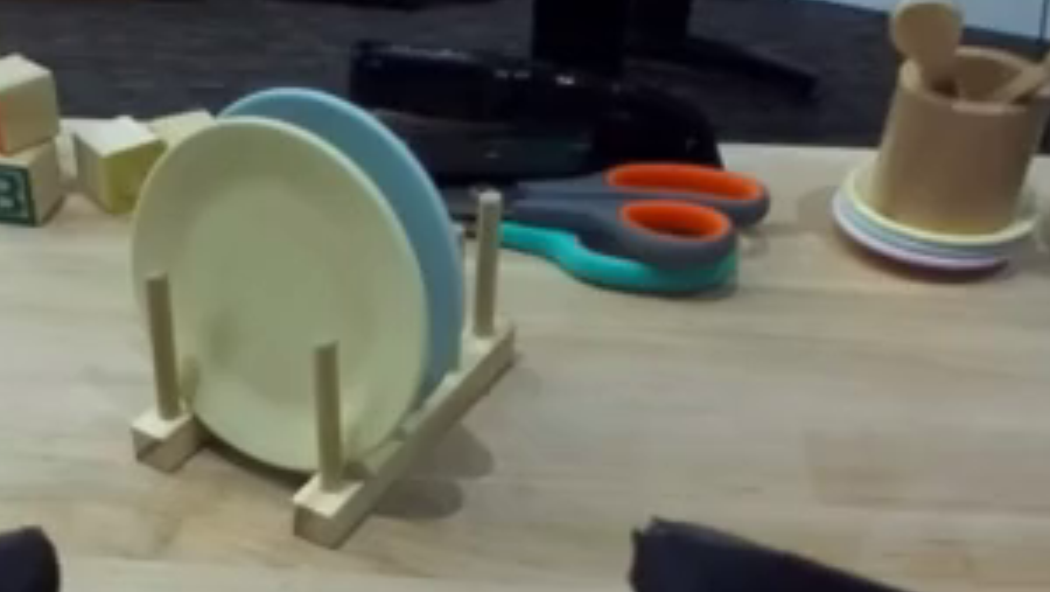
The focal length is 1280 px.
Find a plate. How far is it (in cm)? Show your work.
Location: (271, 236)
Edges: (210, 128), (359, 453)
Span in the image = √((359 − 210)² + (453 − 128)²) = 358 px
Real span ≈ 10.9 cm
Depth = focal length × real span ÷ span in the image = 1280 × 10.9 ÷ 358 = 39.0 cm
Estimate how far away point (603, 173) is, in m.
0.58
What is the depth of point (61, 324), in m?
0.51
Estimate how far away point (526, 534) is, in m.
0.42
